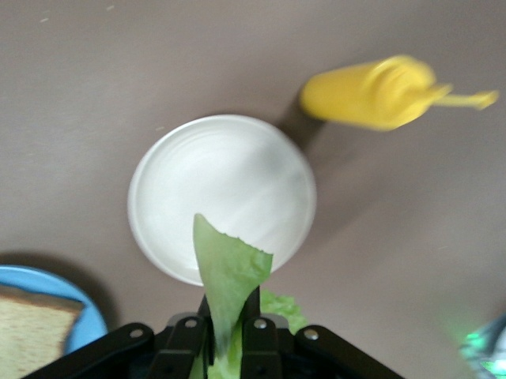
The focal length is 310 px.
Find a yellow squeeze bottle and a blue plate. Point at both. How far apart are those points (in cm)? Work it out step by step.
Yellow squeeze bottle: pixel (380, 95), depth: about 20.1 cm
Blue plate: pixel (90, 328), depth: about 36.3 cm
Gap across the image: about 36.2 cm
Depth gap = 36.3 - 20.1 = 16.2 cm
Total distance = sqrt(gap across the image^2 + depth gap^2) = sqrt(36.2^2 + 16.2^2) = 39.7 cm
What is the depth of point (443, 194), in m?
0.42
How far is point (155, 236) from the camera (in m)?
0.35
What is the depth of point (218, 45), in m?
0.31
